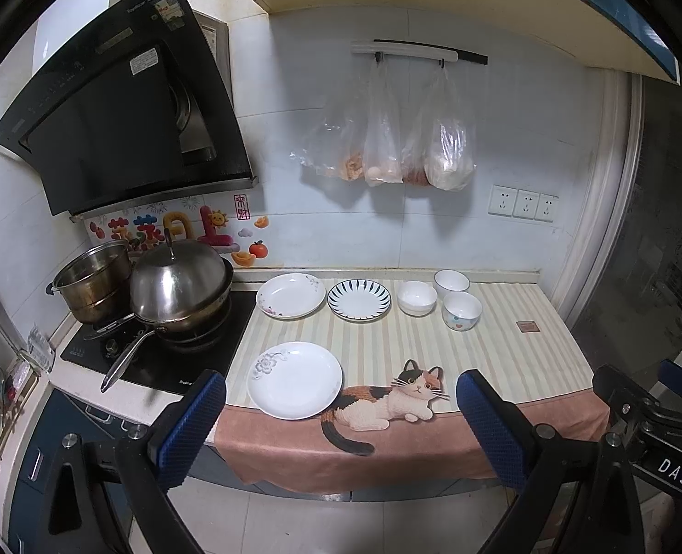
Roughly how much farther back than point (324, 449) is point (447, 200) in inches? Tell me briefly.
Looks like 12 inches.
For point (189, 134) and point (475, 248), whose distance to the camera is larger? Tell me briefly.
Point (475, 248), it's more distant.
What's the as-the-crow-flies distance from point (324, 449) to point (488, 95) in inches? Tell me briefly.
It comes to 38 inches.
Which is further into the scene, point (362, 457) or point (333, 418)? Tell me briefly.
Point (333, 418) is the more distant one.
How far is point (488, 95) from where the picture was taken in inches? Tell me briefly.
I'd estimate 22 inches.
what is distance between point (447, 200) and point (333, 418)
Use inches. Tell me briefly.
26 inches
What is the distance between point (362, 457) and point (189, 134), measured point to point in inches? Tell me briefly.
Approximately 33 inches.
